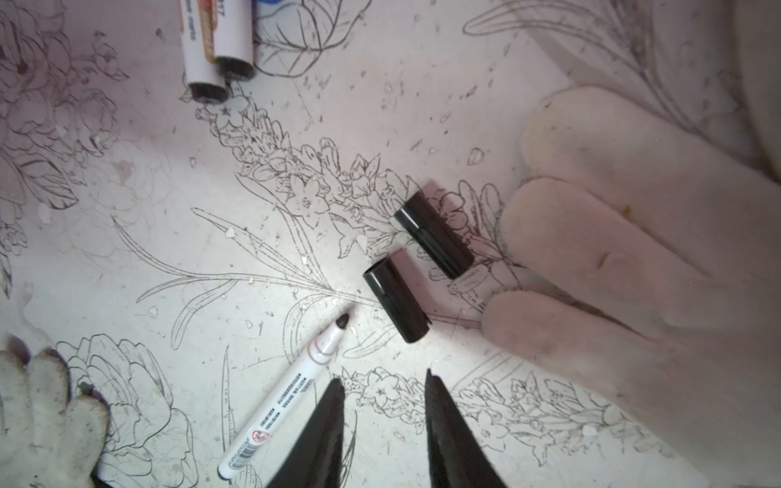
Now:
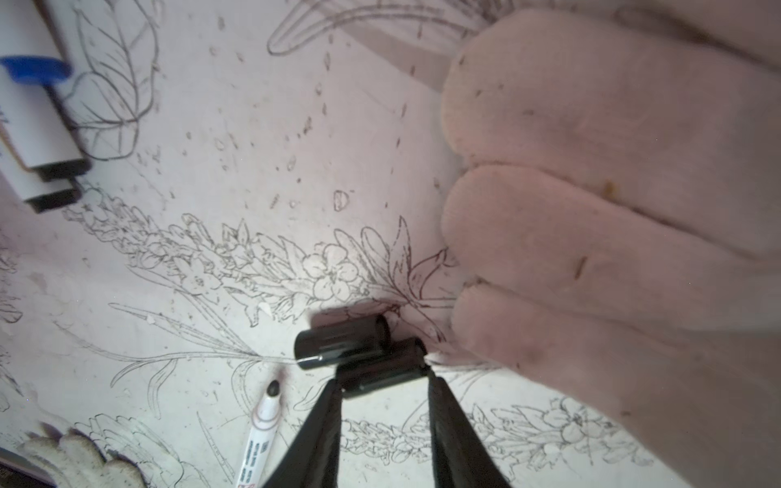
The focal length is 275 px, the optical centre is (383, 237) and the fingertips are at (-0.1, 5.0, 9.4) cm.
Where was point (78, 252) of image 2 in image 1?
[189, 150]
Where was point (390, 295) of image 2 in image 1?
[488, 249]
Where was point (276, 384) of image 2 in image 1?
[346, 318]
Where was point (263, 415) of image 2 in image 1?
[324, 347]
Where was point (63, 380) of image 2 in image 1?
[78, 285]
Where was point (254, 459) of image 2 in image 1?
[291, 398]
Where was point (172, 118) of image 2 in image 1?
[355, 57]
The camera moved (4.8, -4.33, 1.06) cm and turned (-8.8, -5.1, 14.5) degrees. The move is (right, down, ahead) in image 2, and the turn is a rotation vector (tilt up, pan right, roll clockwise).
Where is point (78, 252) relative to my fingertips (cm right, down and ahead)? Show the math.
Same point in image 1: (189, 150)
Lens distortion: small
Without the rotation = (189, 150) rotated by (8.8, 5.1, -14.5) degrees = (195, 157)
Parallax in x = 195 - 78 = 117 px
Pixels from centre = 195 - 383 = -188 px
Depth = (focal length * move right - pixels from centre * move ahead) / parallax = (275 * 4.8 - (-188) * 1.06) / 117 = (1320 - (-199.28)) / 117 = 1519.28 / 117 = 13.0 cm
Right of the camera = (x - centre x) * depth / focal length = (78 - 383) * 13.0 / 275 = -14.4 cm
Down from the camera = (y - centre y) * depth / focal length = (252 - 237) * 13.0 / 275 = 0.7 cm
Offset = (right, down, depth) - fingertips = (-14.4, 0.7, 13.0) - (-0.1, 5.0, 9.4) = (-14.3, -4.3, 3.6) cm
Between the fingers? no
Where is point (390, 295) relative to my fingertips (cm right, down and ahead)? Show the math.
Same point in image 1: (488, 249)
Lens distortion: small
Without the rotation = (488, 249) rotated by (8.8, 5.1, -14.5) degrees = (513, 175)
Parallax in x = 513 - 390 = 123 px
Pixels from centre = 513 - 383 = 130 px
Depth = (focal length * move right - pixels from centre * move ahead) / parallax = (275 * 4.8 - 130 * 1.06) / 123 = (1320 - 137.8) / 123 = 1182.2 / 123 = 9.6 cm
Right of the camera = (x - centre x) * depth / focal length = (390 - 383) * 9.6 / 275 = 0.2 cm
Down from the camera = (y - centre y) * depth / focal length = (295 - 237) * 9.6 / 275 = 2.0 cm
Offset = (right, down, depth) - fingertips = (0.2, 2.0, 9.6) - (-0.1, 5.0, 9.4) = (0.3, -3.0, 0.2) cm
Between the fingers? no
